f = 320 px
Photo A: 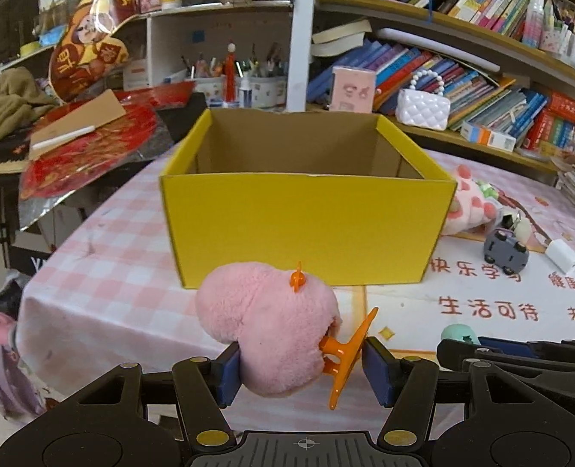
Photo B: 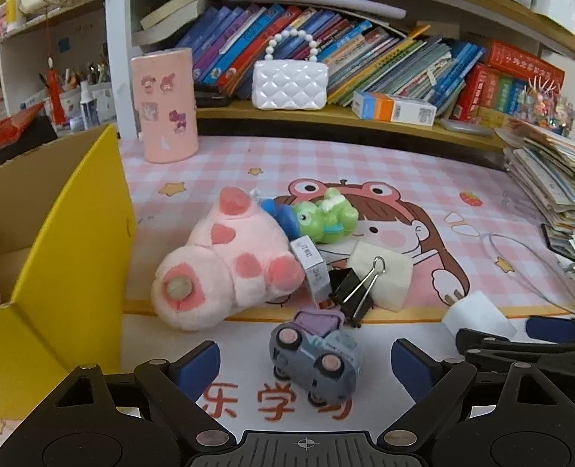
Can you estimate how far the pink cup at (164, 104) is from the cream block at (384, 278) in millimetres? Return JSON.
{"result_mm": 353}

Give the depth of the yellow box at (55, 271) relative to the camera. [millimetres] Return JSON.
{"result_mm": 131}

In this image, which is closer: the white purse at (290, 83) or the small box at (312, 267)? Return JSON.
{"result": "small box"}

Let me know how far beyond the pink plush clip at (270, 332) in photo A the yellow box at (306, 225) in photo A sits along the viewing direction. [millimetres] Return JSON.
{"result_mm": 138}

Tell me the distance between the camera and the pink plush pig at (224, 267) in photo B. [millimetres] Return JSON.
{"result_mm": 197}

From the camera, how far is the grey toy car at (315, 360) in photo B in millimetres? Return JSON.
{"result_mm": 166}

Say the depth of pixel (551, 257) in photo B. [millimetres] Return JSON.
{"result_mm": 312}

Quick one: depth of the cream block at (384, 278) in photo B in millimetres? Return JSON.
{"result_mm": 236}

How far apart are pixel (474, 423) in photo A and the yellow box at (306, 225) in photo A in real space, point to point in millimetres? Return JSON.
{"result_mm": 214}

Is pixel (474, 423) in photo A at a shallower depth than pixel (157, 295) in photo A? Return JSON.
{"result": true}

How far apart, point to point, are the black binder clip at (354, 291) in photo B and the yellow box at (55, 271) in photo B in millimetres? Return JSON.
{"result_mm": 190}

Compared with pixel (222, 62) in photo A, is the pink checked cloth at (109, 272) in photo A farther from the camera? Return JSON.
{"result": false}

